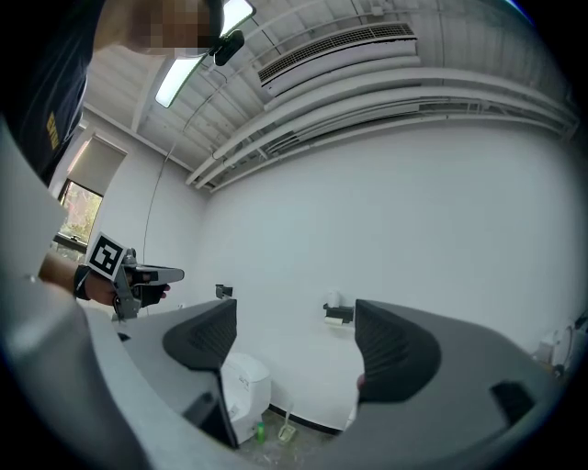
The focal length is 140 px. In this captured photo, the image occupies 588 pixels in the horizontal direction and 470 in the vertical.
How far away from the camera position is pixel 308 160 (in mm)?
1248

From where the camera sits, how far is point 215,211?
1.908m

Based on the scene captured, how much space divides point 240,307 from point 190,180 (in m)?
1.976

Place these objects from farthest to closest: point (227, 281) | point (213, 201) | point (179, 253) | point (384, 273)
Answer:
point (213, 201), point (179, 253), point (227, 281), point (384, 273)

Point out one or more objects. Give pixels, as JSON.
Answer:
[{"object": "holder", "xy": [340, 314]}]

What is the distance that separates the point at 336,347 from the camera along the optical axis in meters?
0.666

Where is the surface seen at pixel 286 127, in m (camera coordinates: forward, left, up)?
(1.040, 0.076, 0.920)

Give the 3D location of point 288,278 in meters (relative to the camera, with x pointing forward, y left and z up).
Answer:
(0.971, 0.043, -0.335)

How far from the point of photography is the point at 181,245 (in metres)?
1.716

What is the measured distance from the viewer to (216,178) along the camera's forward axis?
2.128 m

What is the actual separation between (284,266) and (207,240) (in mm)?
1405

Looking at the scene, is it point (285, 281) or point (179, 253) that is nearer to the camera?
point (285, 281)

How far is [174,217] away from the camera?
1.671 m

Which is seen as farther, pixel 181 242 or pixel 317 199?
pixel 181 242

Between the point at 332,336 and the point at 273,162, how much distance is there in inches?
64.03

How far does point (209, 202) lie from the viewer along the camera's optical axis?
85.33 inches

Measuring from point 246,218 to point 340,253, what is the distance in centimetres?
103.3

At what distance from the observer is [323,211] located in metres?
0.996
